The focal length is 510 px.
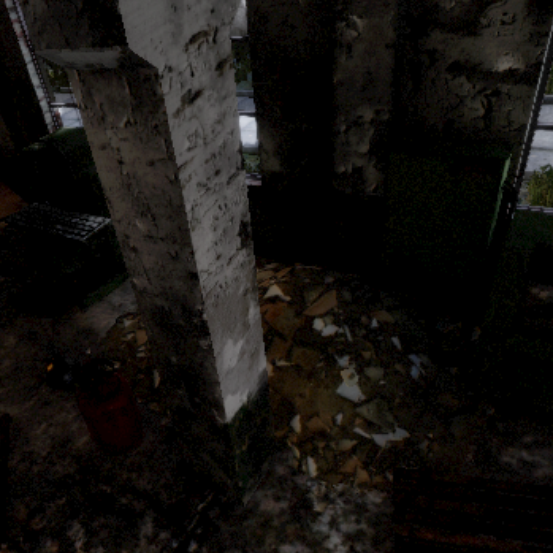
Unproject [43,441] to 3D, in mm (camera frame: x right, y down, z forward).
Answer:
(-2274, 1606, 4510)

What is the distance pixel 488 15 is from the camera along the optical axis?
446 cm

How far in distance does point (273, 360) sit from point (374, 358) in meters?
0.90

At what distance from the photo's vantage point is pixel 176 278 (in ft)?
8.97

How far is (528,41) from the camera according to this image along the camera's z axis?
14.6ft

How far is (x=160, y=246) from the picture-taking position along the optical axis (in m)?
2.65

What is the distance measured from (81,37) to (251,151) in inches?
321

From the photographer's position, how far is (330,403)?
4.53 meters

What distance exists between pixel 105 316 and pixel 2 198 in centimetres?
296

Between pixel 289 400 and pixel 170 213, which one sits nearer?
pixel 170 213

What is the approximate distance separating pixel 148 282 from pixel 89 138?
2.83ft

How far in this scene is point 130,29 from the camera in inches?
73.7

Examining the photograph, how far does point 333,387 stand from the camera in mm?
4576

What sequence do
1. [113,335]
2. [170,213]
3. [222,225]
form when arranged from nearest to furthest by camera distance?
1. [170,213]
2. [222,225]
3. [113,335]

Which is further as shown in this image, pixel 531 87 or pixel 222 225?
pixel 531 87

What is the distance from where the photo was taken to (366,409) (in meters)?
4.51

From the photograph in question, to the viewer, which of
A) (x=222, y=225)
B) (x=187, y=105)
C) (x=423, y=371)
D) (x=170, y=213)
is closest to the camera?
(x=187, y=105)

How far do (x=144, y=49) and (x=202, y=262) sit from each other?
1.05 meters

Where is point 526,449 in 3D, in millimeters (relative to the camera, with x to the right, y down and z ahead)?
(1919, 1388, 4351)

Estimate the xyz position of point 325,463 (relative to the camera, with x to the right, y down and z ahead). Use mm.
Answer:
(373, 1566, 4257)

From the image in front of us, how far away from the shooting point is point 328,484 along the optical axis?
4.10 m

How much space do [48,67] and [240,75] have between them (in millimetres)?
9971

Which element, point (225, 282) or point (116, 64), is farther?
point (225, 282)
